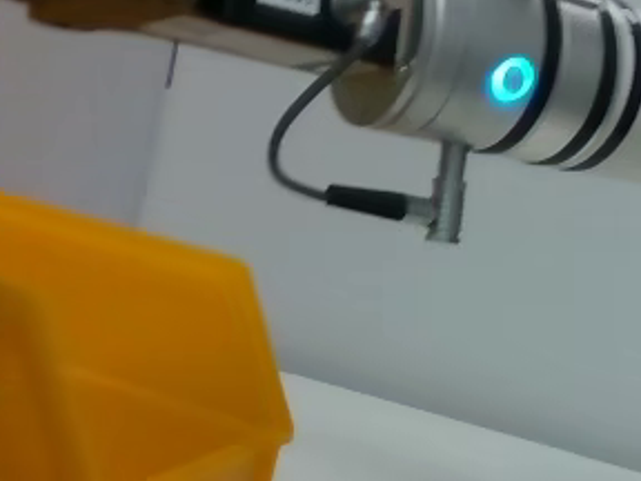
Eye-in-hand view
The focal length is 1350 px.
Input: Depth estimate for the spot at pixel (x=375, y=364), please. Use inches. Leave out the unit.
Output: 35.8
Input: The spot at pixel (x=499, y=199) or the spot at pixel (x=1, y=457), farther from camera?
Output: spot at pixel (x=499, y=199)
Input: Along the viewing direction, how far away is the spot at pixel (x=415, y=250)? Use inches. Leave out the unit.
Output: 35.2
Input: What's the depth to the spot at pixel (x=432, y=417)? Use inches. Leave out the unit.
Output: 33.0
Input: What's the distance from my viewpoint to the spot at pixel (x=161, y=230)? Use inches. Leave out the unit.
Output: 37.2
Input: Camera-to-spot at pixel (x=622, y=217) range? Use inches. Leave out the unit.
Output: 33.5
